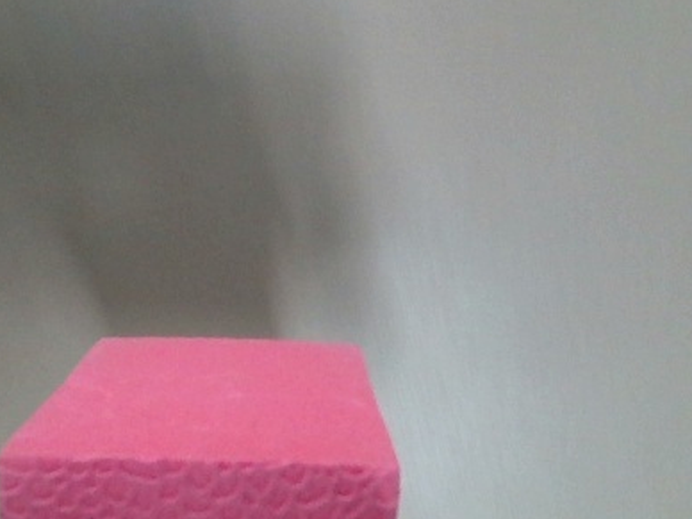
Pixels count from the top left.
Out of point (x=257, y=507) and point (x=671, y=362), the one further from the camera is point (x=671, y=362).
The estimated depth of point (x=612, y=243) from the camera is 0.253 m.
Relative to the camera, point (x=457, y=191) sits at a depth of 0.247 m.
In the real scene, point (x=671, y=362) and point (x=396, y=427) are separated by 0.100 m, point to point.
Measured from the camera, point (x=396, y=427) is 0.255 m away.
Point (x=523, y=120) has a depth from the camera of 0.246 m.
